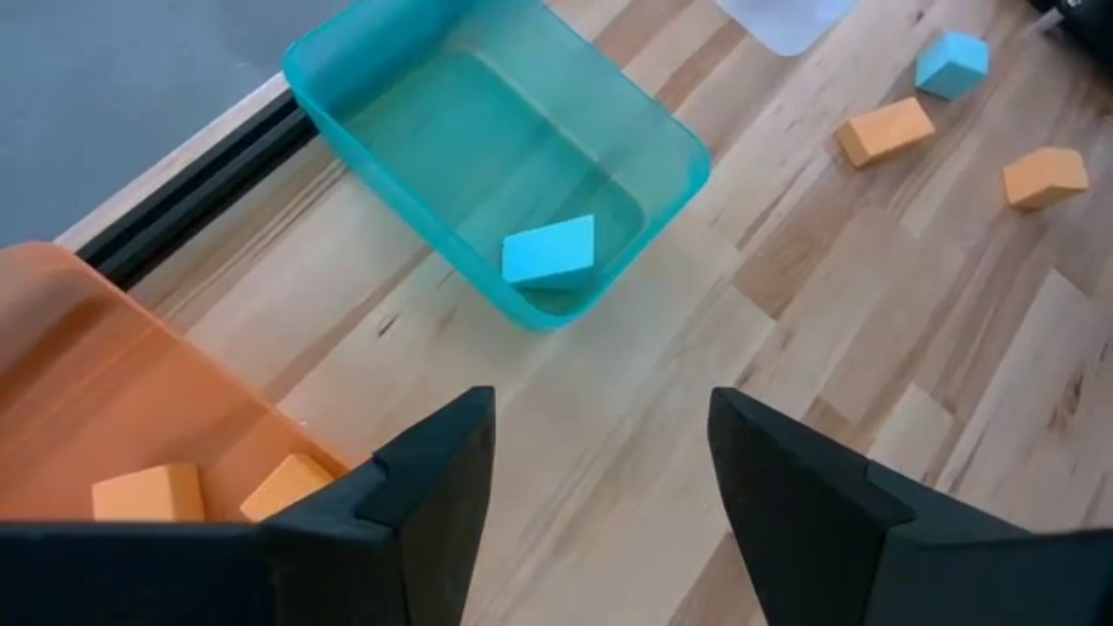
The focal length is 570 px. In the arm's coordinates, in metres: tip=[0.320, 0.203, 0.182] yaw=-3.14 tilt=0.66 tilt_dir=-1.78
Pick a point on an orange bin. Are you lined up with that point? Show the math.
Orange bin: at (105, 400)
Where the gripper would land if lowered straight down: (522, 463)
Error right in the picture ≈ -0.200 m
Error up in the picture ≈ 0.027 m
Picture right, in the arm's axes = (cos(yaw), sin(yaw)) = (cos(-3.14), sin(-3.14)) = (-1.000, -0.002)
Picture up, in the arm's axes = (-sin(yaw), cos(yaw)) = (0.002, -1.000)
Move = error right * picture right + error up * picture up = -0.200 * (-1.000, -0.002) + 0.027 * (0.002, -1.000) = (0.200, -0.027) m
New position = tip + move = (0.320, 0.203) + (0.200, -0.027) = (0.520, 0.176) m
Length of the move = sqrt(0.200^2 + (-0.027)^2) = 0.202 m
Lined up (within 0.02 m)? 0.202 >= 0.02, so no
